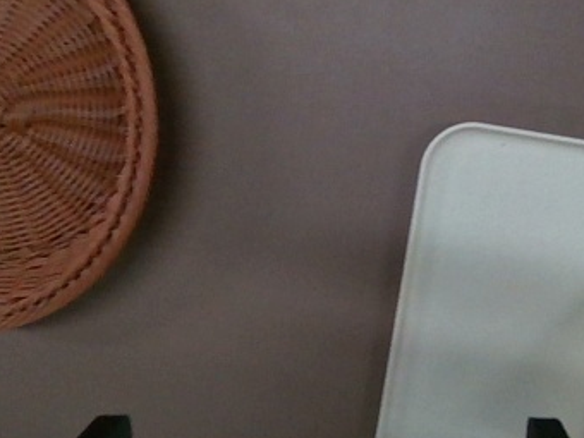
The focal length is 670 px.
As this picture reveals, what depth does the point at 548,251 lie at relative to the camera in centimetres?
43.6

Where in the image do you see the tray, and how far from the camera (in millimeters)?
[517, 239], 439 millimeters

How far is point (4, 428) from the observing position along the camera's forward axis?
55.3 centimetres

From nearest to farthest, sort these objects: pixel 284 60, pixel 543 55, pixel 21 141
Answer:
1. pixel 543 55
2. pixel 284 60
3. pixel 21 141

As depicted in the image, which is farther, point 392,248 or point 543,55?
point 392,248

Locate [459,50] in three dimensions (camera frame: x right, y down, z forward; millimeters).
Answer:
(111, -112, 431)

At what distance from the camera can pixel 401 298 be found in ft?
1.522

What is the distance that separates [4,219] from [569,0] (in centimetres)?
42.1

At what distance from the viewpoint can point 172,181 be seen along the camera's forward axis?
49.0 cm

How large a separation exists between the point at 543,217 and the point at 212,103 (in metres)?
0.241

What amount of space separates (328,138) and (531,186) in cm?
14.2

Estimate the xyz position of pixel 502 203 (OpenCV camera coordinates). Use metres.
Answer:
(0.143, -0.010, 0.438)

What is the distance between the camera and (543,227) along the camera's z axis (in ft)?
1.423

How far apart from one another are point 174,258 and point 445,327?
0.660 feet

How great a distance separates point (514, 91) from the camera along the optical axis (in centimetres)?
42.6

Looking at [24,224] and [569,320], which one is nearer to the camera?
[569,320]

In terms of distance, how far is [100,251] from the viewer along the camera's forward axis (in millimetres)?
451

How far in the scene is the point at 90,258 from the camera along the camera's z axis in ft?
1.482
